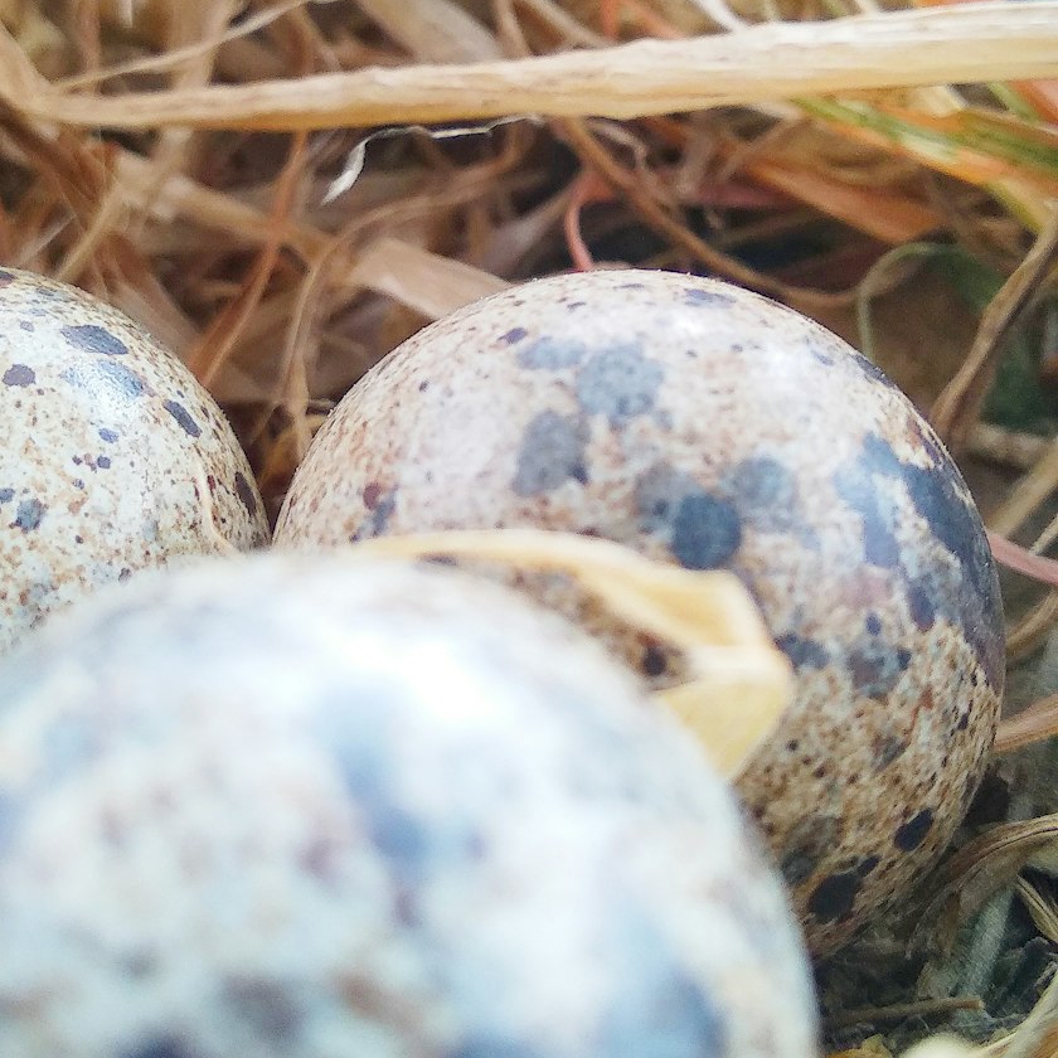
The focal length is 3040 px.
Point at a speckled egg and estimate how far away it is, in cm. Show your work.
Position in the image: (711, 498)
Endpoints: (438, 321), (988, 745)
Size in the image = sqrt((988 - 438)**2 + (745 - 321)**2) = 694 px
Actual size ~ 2.7 cm
Distance = focal length * actual size / size in the image = 3040 * 2.7 / 694 = 11.8 cm
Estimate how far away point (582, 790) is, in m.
0.093
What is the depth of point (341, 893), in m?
0.090
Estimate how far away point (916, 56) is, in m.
0.127
